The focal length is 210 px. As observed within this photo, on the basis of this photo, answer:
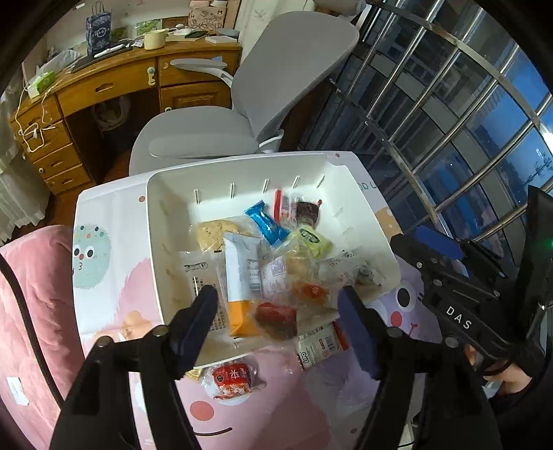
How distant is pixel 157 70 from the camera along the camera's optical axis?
570mm

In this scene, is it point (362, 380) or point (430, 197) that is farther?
point (430, 197)

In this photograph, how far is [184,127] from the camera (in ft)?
2.207

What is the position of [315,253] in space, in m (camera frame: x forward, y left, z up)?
(0.322, -0.061, -0.028)

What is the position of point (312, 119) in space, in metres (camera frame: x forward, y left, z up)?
(0.797, -0.159, 0.484)

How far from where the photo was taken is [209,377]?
0.772 ft

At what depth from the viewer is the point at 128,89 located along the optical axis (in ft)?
1.891

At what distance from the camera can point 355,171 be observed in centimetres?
48.7

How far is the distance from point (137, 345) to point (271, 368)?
0.812 feet

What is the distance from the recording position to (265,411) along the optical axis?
0.748ft

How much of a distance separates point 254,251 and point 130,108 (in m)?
1.336

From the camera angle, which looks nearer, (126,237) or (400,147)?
(126,237)

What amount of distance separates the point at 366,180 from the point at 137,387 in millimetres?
619

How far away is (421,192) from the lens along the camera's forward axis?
45.0 cm

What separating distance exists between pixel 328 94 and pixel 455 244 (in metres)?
0.749

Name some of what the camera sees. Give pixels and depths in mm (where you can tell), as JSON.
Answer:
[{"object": "wooden desk", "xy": [103, 86]}, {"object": "grey-and-orange bar", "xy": [240, 277], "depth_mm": 243}, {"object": "pink blanket", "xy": [31, 294]}, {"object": "grey office chair", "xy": [241, 103], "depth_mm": 648}, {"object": "white plastic bin", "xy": [166, 207], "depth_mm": 303}, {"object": "white packet", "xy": [318, 346], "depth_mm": 276}]

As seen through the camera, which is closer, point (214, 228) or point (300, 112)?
point (214, 228)

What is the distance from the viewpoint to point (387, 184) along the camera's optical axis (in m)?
0.558
